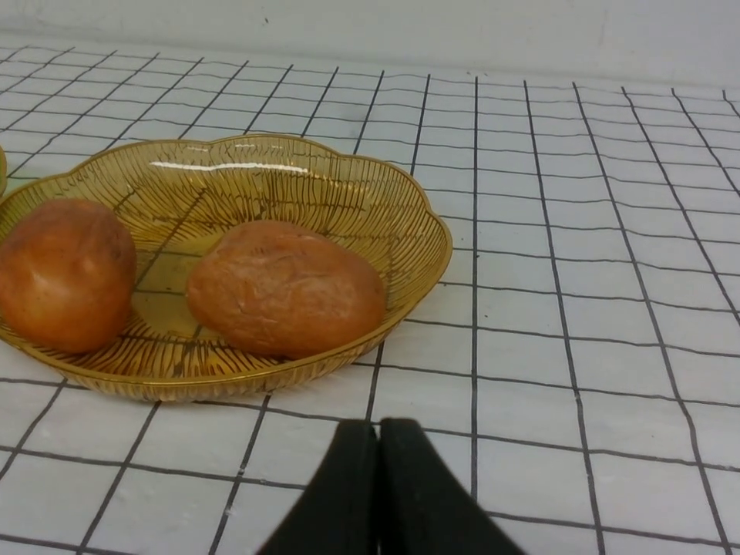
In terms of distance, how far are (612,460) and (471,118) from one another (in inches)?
15.40

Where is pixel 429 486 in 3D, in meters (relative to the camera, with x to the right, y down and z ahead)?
(0.008, 0.027, 0.091)

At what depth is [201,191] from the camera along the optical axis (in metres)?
0.466

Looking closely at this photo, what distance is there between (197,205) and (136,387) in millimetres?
200

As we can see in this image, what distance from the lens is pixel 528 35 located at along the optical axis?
71.5cm

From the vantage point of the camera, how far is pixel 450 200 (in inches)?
19.62

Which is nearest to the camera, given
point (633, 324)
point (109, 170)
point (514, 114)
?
point (633, 324)

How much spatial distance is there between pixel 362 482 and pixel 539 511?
0.212 meters

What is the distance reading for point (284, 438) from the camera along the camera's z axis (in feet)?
1.007

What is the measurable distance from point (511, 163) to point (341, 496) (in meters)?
0.494

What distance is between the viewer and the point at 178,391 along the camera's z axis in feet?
0.968

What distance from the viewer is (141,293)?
0.389 meters

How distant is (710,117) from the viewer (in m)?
0.641

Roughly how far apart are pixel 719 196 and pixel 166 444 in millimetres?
424

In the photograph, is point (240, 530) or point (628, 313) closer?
point (240, 530)

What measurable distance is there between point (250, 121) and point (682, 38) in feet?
1.402

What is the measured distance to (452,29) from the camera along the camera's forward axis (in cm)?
72.3

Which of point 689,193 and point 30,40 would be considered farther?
point 30,40

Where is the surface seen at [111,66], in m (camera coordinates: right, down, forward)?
(-0.263, -0.214, 0.713)

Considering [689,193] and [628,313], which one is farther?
[689,193]

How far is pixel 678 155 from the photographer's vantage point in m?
0.574

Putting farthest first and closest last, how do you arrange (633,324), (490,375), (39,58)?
1. (39,58)
2. (633,324)
3. (490,375)

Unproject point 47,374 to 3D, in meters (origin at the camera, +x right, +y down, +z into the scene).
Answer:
(-0.155, 0.047, 0.334)
